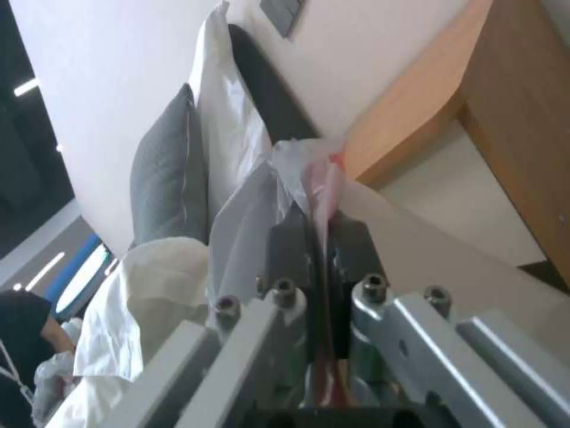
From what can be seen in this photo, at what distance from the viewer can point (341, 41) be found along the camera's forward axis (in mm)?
655

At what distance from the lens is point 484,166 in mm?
283

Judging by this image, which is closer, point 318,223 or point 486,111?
point 318,223

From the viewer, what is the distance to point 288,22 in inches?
27.71

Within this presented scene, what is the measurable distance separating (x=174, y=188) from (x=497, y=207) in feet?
1.89

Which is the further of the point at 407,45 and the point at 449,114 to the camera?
the point at 407,45

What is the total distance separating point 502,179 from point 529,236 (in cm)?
5.9

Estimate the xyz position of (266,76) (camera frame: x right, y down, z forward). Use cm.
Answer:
(-5.1, -28.0, 79.4)

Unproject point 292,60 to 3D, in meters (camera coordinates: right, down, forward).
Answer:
(0.018, -0.299, 0.755)

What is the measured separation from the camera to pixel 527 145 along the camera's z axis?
0.30 metres

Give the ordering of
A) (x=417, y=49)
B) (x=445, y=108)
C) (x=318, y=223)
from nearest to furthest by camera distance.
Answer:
1. (x=318, y=223)
2. (x=445, y=108)
3. (x=417, y=49)

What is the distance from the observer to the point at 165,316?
34.4cm

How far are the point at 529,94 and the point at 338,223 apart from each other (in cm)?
36.2

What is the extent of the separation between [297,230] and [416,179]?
0.867ft

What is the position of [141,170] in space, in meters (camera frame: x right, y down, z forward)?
(-0.353, -0.076, 0.702)

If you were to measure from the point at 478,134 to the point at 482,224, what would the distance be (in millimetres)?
85

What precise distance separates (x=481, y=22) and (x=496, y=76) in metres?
0.07

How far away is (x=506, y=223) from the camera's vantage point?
0.30 m

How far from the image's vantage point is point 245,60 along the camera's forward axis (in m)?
0.79

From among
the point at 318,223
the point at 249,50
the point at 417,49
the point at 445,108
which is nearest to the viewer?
the point at 318,223

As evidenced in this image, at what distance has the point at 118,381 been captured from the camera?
1.139ft

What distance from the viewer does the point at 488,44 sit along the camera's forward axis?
0.32 meters

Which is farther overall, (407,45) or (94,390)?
(407,45)
